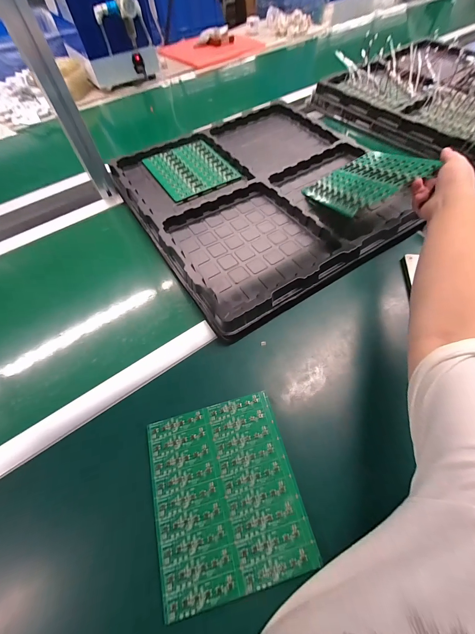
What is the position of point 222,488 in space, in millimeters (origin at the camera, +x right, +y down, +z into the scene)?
(-19, 214, 322)

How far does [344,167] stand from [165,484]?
673mm

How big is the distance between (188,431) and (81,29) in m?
1.212

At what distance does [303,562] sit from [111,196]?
773mm

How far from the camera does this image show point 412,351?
10.92 inches

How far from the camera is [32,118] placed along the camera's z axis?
2.818 ft

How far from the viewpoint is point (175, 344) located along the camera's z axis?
44.1cm

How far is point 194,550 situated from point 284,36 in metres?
1.798

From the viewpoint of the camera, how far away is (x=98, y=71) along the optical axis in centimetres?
127.2

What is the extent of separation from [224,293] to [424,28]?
226.0 cm

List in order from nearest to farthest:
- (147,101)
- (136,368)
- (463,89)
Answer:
(136,368) < (463,89) < (147,101)

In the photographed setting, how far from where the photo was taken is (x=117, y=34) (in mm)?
837

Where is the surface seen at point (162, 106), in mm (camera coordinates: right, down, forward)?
(-305, -855, 1048)

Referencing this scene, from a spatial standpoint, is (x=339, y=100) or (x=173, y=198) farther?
(x=339, y=100)

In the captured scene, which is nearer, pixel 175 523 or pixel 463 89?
pixel 175 523

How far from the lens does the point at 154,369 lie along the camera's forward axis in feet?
1.365

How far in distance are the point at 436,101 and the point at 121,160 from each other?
81.2 cm

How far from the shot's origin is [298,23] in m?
1.174

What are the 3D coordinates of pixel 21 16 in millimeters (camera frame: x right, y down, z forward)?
(-328, -455, 392)

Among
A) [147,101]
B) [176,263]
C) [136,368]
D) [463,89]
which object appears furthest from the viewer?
[147,101]

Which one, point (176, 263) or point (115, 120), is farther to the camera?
point (115, 120)

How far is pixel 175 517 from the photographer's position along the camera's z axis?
0.309 metres

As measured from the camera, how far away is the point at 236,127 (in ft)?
2.369
